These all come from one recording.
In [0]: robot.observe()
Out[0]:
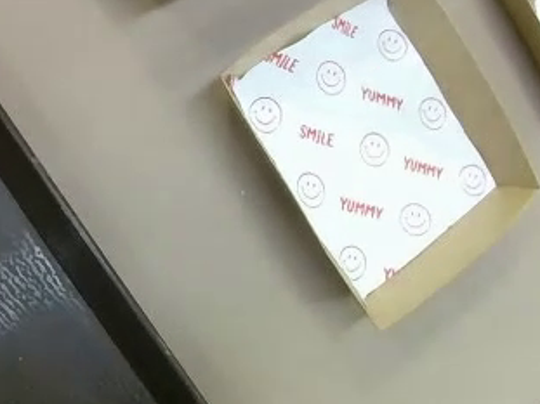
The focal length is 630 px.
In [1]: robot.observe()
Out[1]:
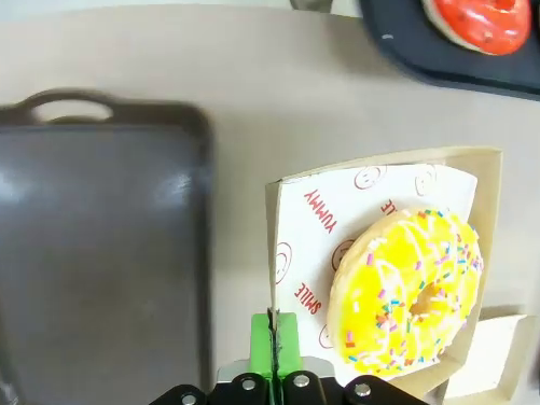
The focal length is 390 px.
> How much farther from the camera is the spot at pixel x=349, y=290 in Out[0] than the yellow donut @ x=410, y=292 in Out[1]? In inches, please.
6.4 in
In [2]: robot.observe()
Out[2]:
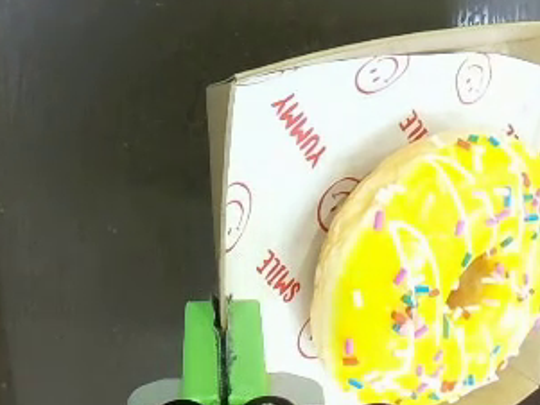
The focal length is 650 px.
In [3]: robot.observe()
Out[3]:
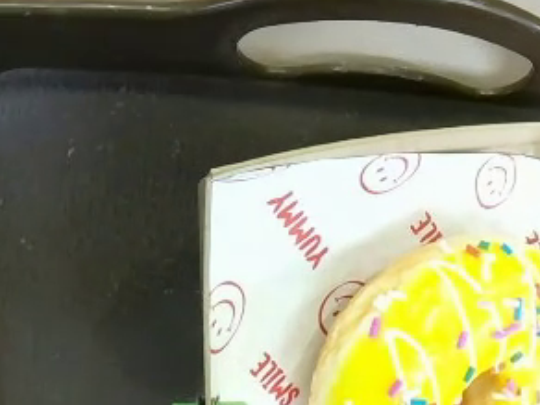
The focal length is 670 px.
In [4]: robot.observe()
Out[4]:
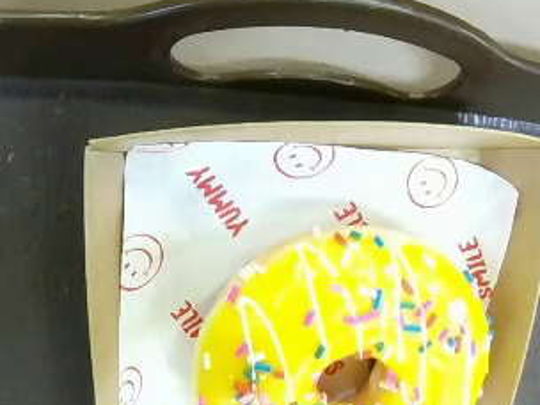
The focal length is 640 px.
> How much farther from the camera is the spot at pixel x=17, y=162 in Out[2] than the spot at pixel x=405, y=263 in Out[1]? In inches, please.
3.5 in
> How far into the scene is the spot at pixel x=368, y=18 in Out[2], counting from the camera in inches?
About 9.4 in
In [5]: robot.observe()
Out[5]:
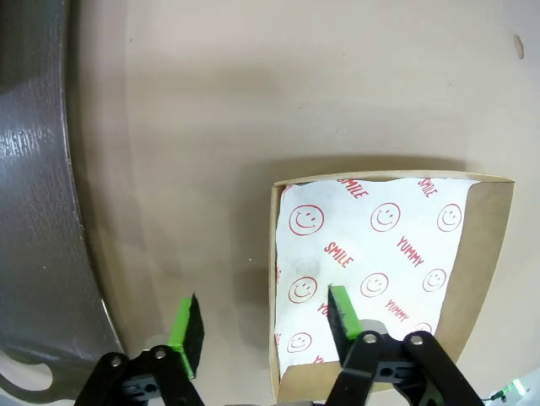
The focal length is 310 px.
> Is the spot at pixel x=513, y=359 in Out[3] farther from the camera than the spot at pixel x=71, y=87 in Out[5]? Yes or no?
Yes
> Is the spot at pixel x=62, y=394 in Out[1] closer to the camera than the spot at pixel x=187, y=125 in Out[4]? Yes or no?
No
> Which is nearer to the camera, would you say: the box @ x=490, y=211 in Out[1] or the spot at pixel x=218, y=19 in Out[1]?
The box @ x=490, y=211 in Out[1]
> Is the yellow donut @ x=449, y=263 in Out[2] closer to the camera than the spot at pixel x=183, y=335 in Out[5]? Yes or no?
No
